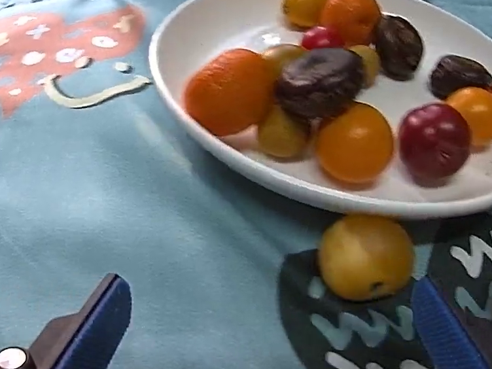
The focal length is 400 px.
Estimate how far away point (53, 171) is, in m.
0.19
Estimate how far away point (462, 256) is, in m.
0.18
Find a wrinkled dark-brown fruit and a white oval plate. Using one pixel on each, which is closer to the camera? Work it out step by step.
Wrinkled dark-brown fruit: pixel (319, 84), depth ≈ 16.7 cm
White oval plate: pixel (239, 14), depth ≈ 29.1 cm
Depths: 16.7 < 29.1
Closer: wrinkled dark-brown fruit
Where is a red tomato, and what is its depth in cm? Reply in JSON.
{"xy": [435, 132], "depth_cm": 18.0}
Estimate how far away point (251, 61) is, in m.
0.18
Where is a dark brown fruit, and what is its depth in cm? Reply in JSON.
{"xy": [453, 72], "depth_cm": 24.3}
